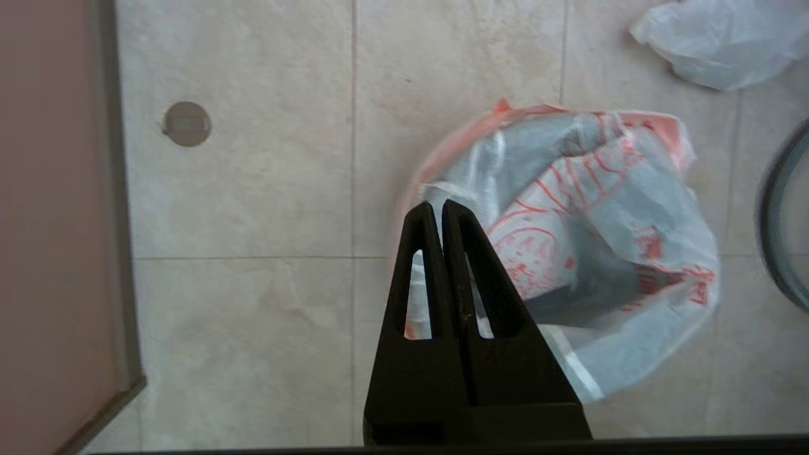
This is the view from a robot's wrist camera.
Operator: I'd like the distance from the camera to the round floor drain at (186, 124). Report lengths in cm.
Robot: 56 cm or so.
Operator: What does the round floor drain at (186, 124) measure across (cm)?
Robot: About 6 cm, judging by the image.
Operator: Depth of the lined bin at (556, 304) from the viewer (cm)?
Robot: Its depth is about 43 cm.
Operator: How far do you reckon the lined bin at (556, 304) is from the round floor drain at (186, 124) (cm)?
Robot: Just about 52 cm.
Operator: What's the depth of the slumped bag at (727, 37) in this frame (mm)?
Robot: Its depth is about 552 mm.
